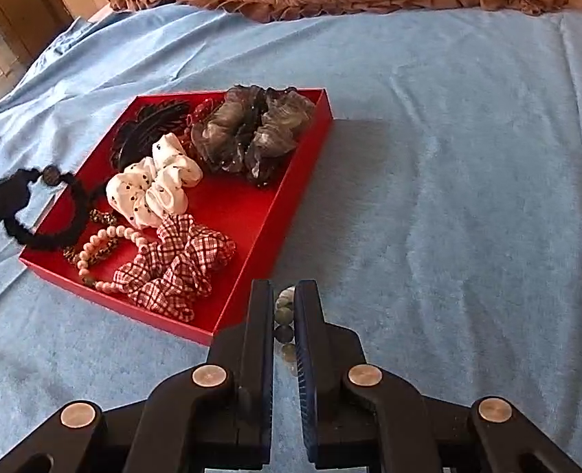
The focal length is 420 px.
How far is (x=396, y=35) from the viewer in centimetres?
43.7

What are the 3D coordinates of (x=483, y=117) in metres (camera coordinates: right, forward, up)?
(0.168, 0.328, 0.098)

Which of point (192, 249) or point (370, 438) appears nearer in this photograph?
point (370, 438)

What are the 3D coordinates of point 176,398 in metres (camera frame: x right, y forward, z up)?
(-0.021, 0.073, -0.031)

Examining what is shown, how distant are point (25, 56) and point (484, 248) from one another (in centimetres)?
129.8

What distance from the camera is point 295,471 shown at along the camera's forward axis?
21.5 cm

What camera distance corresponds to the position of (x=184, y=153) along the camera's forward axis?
349mm

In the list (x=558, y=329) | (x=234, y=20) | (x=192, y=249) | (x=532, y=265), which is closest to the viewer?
(x=558, y=329)

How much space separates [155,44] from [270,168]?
416mm

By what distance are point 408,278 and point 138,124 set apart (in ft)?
0.964

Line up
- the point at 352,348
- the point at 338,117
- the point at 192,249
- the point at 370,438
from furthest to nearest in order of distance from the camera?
1. the point at 338,117
2. the point at 192,249
3. the point at 352,348
4. the point at 370,438

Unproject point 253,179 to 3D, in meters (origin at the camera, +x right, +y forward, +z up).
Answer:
(-0.029, 0.325, 0.044)

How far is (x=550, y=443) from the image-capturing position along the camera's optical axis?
0.198 feet

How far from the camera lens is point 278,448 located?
22.6cm

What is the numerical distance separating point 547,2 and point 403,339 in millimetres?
443

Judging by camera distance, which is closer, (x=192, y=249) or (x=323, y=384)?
(x=323, y=384)

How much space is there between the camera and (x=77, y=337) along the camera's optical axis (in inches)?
12.28

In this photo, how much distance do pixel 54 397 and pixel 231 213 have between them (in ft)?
0.696

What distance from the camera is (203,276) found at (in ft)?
0.954

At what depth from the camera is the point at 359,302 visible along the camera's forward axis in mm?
273

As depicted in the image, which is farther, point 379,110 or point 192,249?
point 379,110

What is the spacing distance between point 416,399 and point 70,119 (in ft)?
1.958

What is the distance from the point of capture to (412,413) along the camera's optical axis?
2.87 inches
